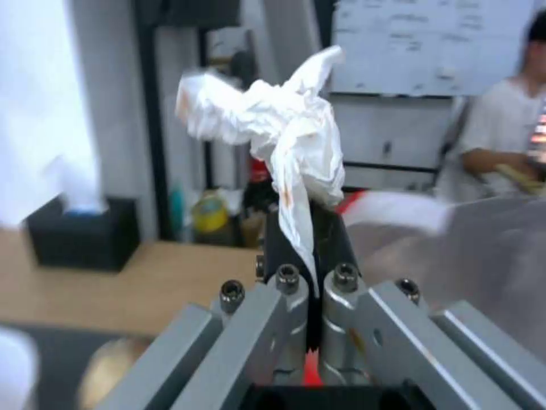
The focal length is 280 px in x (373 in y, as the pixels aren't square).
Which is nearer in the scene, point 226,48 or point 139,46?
point 139,46

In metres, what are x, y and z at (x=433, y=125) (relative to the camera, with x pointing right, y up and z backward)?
(1.619, 0.634, -2.801)

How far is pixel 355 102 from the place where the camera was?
2783 millimetres

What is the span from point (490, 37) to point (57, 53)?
9.983ft

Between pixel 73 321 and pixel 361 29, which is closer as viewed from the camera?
pixel 73 321

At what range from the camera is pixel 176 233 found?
0.991 m

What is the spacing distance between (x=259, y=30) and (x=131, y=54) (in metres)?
2.001

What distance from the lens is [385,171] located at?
9.856 ft

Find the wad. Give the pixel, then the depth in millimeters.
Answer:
(284, 134), 129 millimeters

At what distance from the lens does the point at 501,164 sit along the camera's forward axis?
1368 mm

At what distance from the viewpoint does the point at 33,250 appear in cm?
63.5

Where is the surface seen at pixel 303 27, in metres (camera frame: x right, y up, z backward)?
(0.151, 0.690, -1.403)

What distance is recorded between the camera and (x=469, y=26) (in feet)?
7.651

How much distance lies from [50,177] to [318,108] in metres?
0.829

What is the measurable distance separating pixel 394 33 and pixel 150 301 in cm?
256.2

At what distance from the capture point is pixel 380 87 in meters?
2.519

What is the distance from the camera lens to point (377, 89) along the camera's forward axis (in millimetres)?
2524

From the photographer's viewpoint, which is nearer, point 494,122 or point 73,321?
point 73,321
